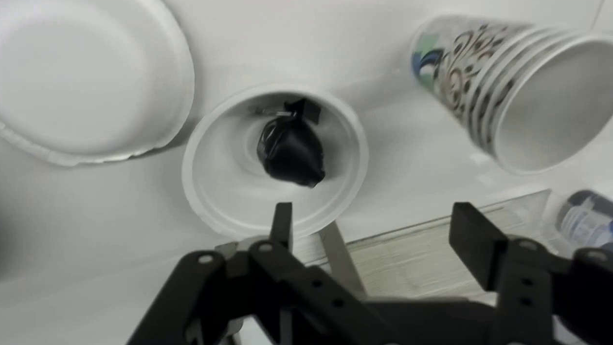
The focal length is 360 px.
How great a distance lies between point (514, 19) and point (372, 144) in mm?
166

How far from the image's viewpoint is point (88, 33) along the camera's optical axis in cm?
23.6

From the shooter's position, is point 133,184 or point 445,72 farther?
point 133,184

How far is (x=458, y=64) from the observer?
0.748 ft

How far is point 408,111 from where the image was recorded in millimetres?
349

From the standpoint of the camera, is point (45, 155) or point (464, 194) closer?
point (45, 155)

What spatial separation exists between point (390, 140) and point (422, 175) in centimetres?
6.9

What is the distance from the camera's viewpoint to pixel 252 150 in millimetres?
328

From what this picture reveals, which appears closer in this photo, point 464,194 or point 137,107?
point 137,107

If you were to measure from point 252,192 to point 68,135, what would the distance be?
15.8 centimetres

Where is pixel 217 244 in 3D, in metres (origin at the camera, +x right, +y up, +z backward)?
(-0.097, -0.079, -0.389)

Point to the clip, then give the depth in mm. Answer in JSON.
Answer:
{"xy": [306, 111], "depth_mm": 299}

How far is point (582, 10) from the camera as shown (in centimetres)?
33.0

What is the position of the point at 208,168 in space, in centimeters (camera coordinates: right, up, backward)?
(-8.6, 0.4, -31.7)

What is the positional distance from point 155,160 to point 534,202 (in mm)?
470

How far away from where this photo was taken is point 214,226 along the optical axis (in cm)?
32.7

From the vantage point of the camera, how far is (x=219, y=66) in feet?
0.935

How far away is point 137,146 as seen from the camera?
276 mm
